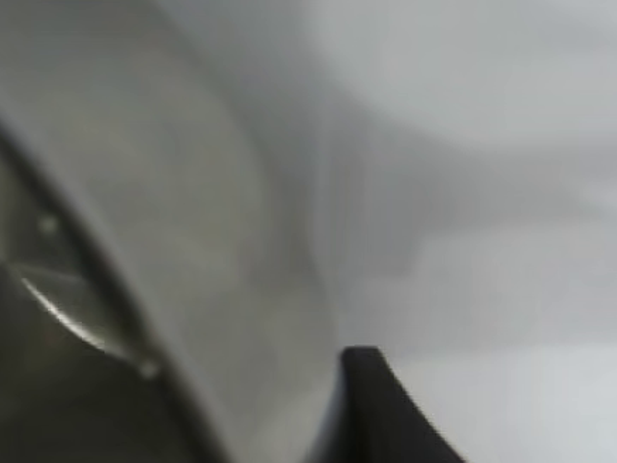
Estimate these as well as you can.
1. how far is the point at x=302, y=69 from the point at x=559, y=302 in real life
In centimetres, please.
6.5 centimeters
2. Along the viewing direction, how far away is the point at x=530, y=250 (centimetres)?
13.5 centimeters
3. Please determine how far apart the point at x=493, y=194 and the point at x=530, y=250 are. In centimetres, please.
1.3 centimeters
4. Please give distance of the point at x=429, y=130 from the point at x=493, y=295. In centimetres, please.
3.4 centimeters
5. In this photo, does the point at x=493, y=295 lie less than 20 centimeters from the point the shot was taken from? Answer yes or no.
yes
